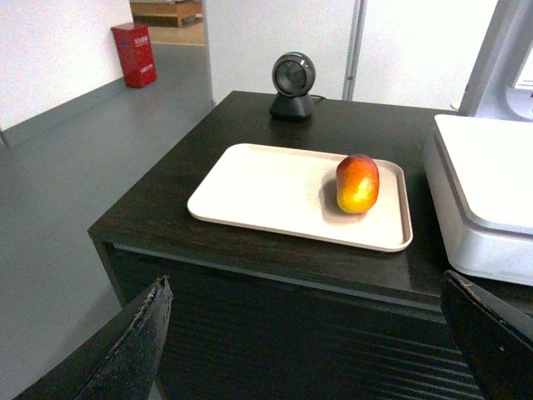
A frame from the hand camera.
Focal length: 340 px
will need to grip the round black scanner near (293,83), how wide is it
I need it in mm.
81mm
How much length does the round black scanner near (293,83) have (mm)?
138mm
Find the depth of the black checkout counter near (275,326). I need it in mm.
438mm
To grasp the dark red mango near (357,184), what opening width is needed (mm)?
56mm
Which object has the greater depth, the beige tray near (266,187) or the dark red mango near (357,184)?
the beige tray
